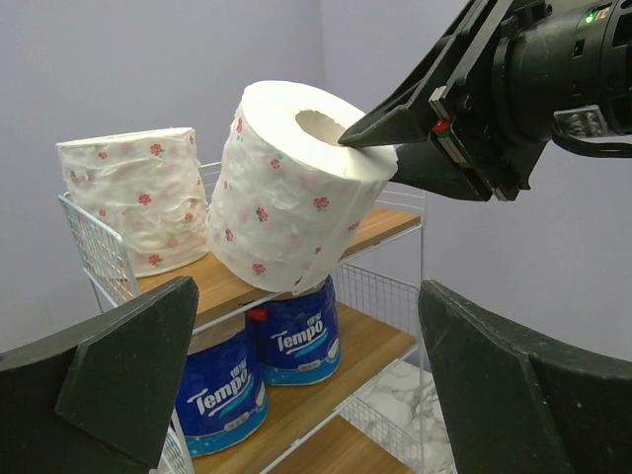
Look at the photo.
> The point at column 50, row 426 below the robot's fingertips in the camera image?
Yes.
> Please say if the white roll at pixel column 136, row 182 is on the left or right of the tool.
The white roll at pixel column 136, row 182 lies to the gripper's left.
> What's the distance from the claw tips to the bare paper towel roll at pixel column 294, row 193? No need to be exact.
The separation between the fingertips and the bare paper towel roll at pixel column 294, row 193 measures 93 millimetres.
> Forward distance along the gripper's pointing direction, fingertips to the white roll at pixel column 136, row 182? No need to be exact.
For the fingertips to be even with the white roll at pixel column 136, row 182, the arm must advance 151 millimetres.
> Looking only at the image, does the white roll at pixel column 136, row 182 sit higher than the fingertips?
Yes.
